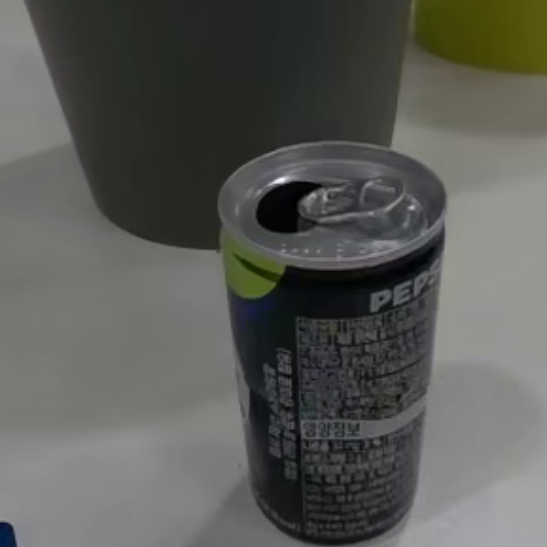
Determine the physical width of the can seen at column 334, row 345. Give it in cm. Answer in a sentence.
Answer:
Side to side, the width of the can seen at column 334, row 345 is about 4.9 cm.
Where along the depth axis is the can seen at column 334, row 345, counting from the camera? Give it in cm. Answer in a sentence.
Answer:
The depth of the can seen at column 334, row 345 is 16.8 cm.
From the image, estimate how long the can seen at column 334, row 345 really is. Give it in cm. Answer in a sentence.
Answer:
In the real world, the longest dimension of the can seen at column 334, row 345 is about 11.3 cm.
